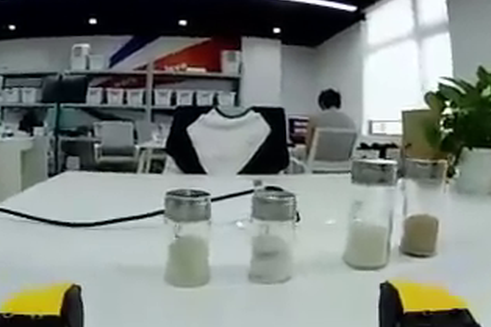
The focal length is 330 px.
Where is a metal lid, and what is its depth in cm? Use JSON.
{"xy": [186, 207], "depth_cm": 29.1}
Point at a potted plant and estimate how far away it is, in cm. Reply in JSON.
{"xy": [485, 118], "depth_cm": 69.0}
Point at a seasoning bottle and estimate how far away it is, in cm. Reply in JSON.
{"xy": [374, 176], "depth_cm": 32.8}
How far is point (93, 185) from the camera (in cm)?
79.7
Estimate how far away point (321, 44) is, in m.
5.419
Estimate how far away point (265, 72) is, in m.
5.260
